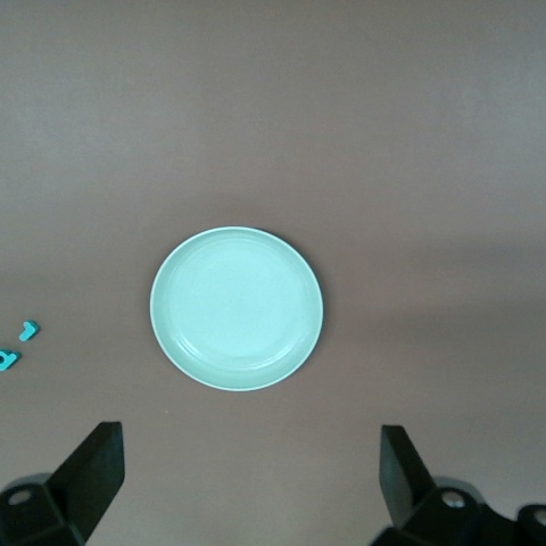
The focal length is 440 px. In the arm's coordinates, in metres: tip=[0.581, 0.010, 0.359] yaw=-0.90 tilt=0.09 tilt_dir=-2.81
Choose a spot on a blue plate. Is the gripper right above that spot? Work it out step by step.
Blue plate: at (234, 295)
Where the gripper would land: (281, 263)
Gap right in the image ≈ -0.056 m
Gap up in the image ≈ -0.037 m
Image right, in the arm's axes = (cos(yaw), sin(yaw)) = (cos(-0.90), sin(-0.90)) = (0.622, -0.783)
Image up, in the arm's axes = (-sin(yaw), cos(yaw)) = (0.783, 0.622)
Move = gap right · image right + gap up · image up = -0.056 · (0.622, -0.783) + (-0.037) · (0.783, 0.622) = (-0.064, 0.021) m
Target = tip + move = (0.581, 0.010) + (-0.064, 0.021) = (0.517, 0.031) m
Length of the move = √((-0.064)² + 0.021²) = 0.067 m
Lined up (within 0.02 m)? 0.067 ≥ 0.02, so no
